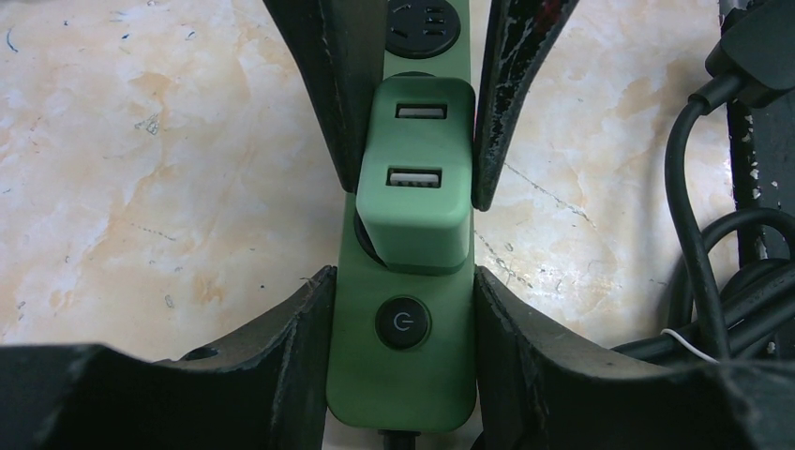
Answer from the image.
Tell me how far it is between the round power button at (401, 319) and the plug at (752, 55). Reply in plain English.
Straight line: 19cm.

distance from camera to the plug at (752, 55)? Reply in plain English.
Approximately 17cm.

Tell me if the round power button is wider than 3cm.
no

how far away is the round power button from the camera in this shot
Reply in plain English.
I'd estimate 12cm.

